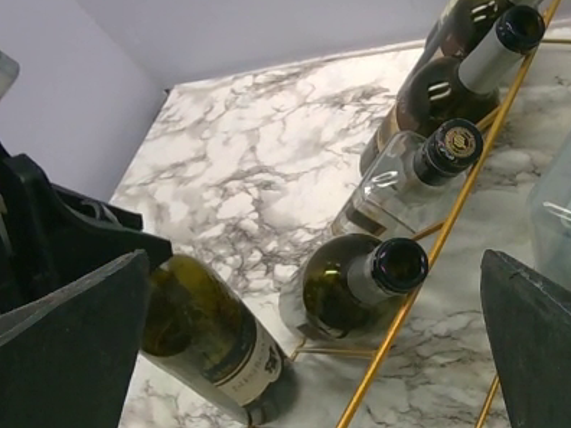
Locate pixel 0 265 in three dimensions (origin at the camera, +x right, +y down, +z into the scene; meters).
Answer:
(-0.125, 0.023, 0.260)

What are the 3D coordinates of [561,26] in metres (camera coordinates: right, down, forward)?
(0.320, -0.217, 0.619)

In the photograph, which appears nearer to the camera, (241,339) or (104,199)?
(241,339)

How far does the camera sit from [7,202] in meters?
0.260

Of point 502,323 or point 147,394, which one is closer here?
point 502,323

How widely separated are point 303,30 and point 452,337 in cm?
49.8

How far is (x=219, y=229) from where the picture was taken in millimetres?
735

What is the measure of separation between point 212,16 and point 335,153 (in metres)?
0.310

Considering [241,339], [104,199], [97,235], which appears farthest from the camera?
[104,199]

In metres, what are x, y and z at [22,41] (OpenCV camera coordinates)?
(-0.380, -0.252, 0.840)

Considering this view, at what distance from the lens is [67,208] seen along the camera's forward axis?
0.281 meters

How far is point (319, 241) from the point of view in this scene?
2.088ft

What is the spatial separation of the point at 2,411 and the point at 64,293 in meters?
0.033

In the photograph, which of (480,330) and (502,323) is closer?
(502,323)

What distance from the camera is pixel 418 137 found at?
0.402 metres

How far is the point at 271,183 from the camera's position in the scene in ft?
2.397

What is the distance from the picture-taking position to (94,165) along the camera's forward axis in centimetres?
93.2

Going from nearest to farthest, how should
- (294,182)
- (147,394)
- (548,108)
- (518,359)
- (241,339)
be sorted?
(518,359) → (241,339) → (548,108) → (147,394) → (294,182)

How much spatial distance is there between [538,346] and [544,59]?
59.4 centimetres

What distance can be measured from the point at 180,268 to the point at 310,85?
1.616 ft

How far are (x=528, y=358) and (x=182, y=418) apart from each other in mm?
548

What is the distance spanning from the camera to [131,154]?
3.252 feet

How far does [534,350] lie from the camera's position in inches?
4.20
